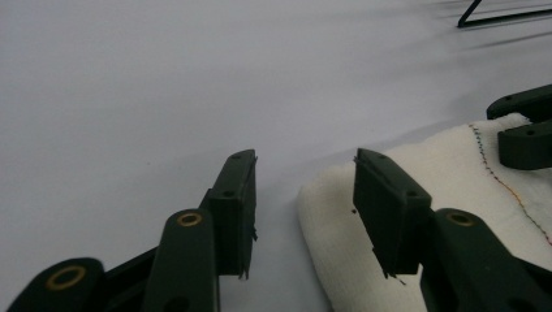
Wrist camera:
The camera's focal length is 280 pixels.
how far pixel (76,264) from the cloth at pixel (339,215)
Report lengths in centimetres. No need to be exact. I'd say 8 cm.
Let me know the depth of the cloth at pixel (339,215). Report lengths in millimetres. 99 mm, roughly.
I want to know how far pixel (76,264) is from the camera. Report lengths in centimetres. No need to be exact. Pixel (76,264) sits about 6 cm away.
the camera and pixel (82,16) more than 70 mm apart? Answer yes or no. Yes.
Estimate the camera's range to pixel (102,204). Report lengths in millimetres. Looks like 112 mm.
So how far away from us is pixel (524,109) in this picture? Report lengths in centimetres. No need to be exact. I'd estimate 15 cm.
